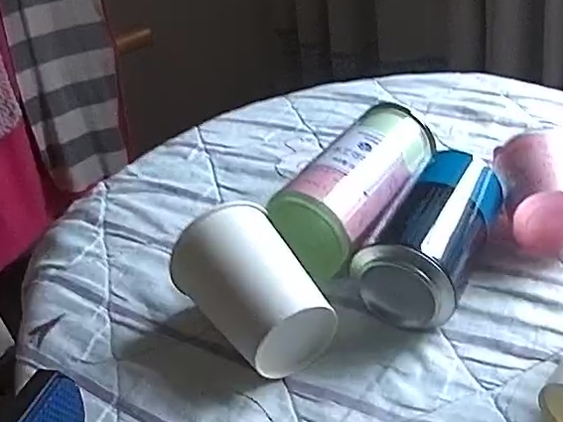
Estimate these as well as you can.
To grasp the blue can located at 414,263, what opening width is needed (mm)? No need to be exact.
56 millimetres
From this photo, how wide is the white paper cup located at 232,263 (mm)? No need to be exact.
59 millimetres
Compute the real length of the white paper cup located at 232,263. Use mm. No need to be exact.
104 millimetres
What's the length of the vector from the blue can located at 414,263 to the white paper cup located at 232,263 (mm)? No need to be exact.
100 millimetres
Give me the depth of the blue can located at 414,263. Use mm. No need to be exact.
330 millimetres
